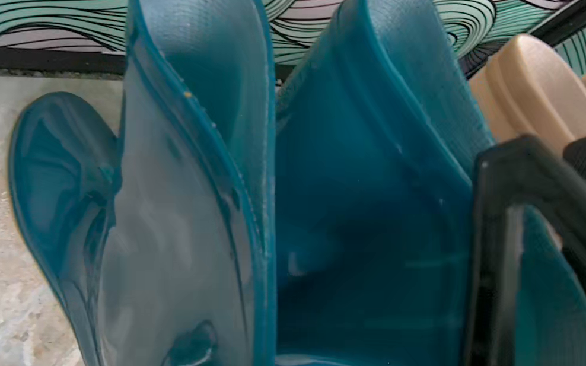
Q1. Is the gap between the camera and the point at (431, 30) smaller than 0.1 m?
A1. No.

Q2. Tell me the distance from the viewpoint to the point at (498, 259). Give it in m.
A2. 0.105 m.

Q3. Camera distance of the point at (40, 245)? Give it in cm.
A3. 28.7 cm.

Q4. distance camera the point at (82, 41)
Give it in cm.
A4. 36.2 cm.

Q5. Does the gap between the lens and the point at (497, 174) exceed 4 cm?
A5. Yes.

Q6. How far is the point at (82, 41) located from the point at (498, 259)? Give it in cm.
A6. 38.9 cm.

